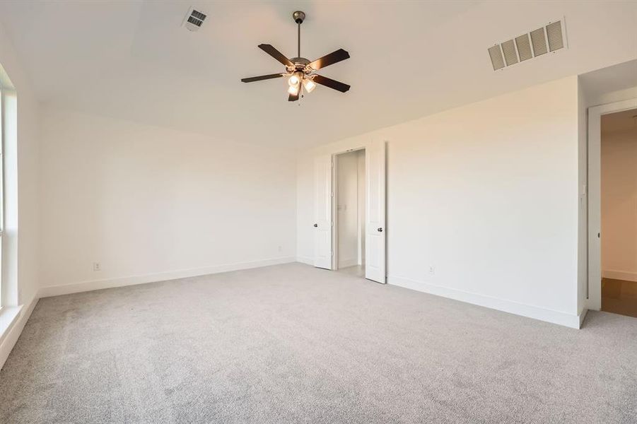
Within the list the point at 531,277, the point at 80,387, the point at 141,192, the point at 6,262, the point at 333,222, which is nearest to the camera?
the point at 80,387

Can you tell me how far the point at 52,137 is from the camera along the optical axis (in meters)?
3.94

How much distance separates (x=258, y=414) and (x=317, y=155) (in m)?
5.11

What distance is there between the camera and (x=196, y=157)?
17.0 feet

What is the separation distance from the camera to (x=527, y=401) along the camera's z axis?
180cm

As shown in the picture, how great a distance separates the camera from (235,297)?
3.95m

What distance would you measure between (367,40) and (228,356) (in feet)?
10.8

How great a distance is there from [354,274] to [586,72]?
13.6 feet

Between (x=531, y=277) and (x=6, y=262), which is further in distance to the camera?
(x=531, y=277)

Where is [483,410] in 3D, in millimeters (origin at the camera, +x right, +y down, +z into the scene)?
(1007, 1217, 1706)

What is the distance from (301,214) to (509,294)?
14.1 feet

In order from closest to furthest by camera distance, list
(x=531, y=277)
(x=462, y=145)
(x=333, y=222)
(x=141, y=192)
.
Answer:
(x=531, y=277) < (x=462, y=145) < (x=141, y=192) < (x=333, y=222)

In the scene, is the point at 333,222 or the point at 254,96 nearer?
the point at 254,96

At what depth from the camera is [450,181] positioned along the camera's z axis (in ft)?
12.9

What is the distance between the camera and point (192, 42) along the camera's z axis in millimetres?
2885

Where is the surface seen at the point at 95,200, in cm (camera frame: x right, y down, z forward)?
(-339, -18, 423)

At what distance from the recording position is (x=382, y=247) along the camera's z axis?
15.4 ft

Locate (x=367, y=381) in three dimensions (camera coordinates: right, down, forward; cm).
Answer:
(35, 121, 200)

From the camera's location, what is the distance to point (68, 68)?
3.12 metres

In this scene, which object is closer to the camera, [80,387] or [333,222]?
[80,387]

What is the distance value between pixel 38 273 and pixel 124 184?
5.27 ft

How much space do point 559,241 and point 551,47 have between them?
6.45ft

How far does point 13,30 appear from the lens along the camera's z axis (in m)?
2.33
